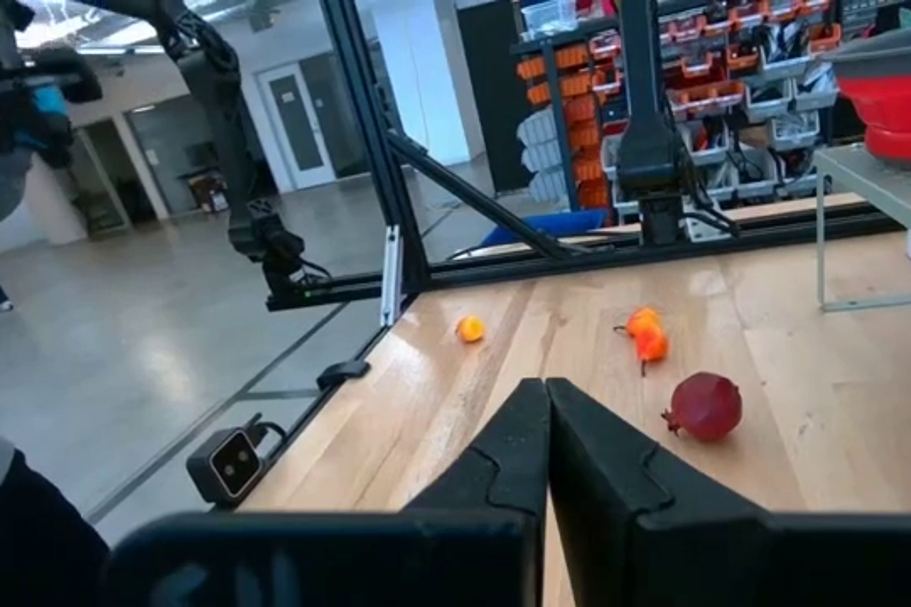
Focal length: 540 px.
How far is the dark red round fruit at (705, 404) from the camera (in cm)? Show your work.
Real size ~ 4.7 cm
Opposite edges: (695, 437), (715, 374)
Size in the image = sqrt((715 - 695)**2 + (437 - 374)**2) = 66 px
Depth = focal length * real size / size in the image = 540 * 4.7 / 66 = 38.5 cm
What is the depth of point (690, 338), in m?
0.54
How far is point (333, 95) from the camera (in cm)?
514.1
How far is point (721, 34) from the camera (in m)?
2.11
